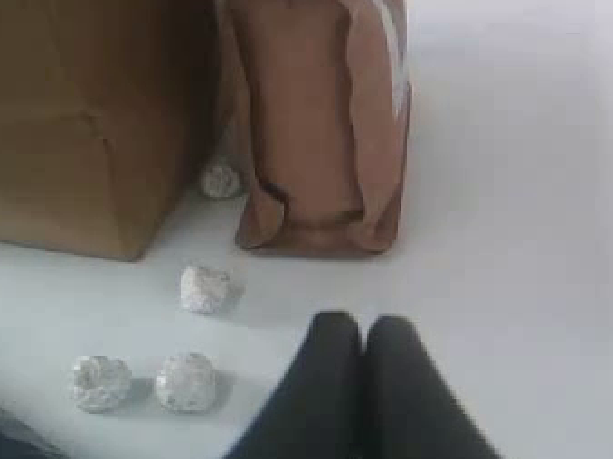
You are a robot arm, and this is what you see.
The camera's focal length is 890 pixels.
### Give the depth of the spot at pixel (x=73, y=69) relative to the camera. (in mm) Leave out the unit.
319

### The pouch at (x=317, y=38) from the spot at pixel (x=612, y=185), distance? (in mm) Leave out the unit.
171

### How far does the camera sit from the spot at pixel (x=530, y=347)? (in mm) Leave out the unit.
330

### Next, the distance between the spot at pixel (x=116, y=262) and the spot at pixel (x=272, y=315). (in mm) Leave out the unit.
78

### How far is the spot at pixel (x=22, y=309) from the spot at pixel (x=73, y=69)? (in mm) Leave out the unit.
111

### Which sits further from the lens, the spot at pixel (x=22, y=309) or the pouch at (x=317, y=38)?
spot at pixel (x=22, y=309)

